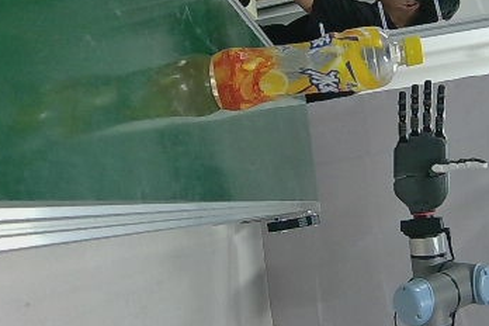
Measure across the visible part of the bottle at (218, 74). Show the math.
Real size ~ 5.9 cm
Opposite edges: (215, 53), (224, 109)
Size in the image = sqrt((224 - 215)**2 + (109 - 53)**2) = 57 px
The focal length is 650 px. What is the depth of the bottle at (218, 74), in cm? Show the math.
Distance = focal length * real size / size in the image = 650 * 5.9 / 57 = 67.3 cm
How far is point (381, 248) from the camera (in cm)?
164.5
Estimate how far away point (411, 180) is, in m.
1.31
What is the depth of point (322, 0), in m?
1.92
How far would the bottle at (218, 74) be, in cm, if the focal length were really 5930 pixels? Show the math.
Distance = focal length * real size / size in the image = 5930 * 5.9 / 57 = 613.8 cm
